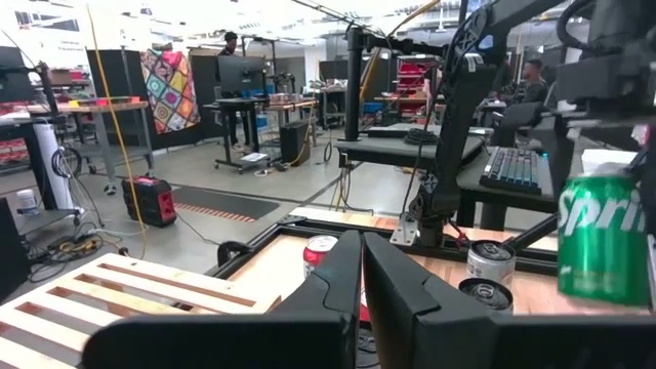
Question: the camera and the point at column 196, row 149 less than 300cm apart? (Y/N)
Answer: N

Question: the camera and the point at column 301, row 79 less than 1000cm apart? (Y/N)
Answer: Y

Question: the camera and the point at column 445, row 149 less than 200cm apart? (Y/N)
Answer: Y

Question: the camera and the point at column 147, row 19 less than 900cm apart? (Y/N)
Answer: Y

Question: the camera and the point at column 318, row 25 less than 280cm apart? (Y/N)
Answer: N

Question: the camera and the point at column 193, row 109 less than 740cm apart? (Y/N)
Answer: Y

